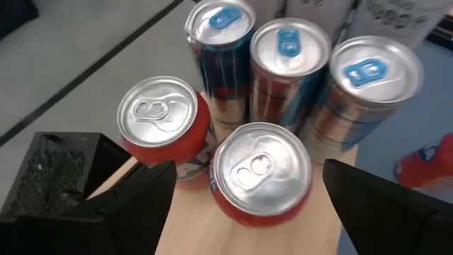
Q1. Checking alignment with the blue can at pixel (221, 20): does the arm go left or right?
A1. Left, that's it.

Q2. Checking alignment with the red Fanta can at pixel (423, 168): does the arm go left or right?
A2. Right, that's it.

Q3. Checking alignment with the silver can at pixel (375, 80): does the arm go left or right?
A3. Right, that's it.

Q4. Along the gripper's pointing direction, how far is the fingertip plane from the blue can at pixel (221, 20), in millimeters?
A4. About 83 mm.

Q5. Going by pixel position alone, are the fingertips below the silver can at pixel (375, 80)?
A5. Yes.

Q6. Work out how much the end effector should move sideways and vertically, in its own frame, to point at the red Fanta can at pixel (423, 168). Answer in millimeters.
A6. It's 267 mm right and 107 mm down.

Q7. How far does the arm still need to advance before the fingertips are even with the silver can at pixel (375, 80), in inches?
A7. 1.6 in forward.

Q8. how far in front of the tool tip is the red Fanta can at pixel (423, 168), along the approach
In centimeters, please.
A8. 18.8 cm ahead.

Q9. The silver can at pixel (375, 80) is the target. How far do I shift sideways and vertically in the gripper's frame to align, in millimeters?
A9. The gripper should go 78 mm right and 37 mm up.

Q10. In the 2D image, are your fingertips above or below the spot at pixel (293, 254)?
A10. In the 2D image, the fingertips are above the spot at pixel (293, 254).

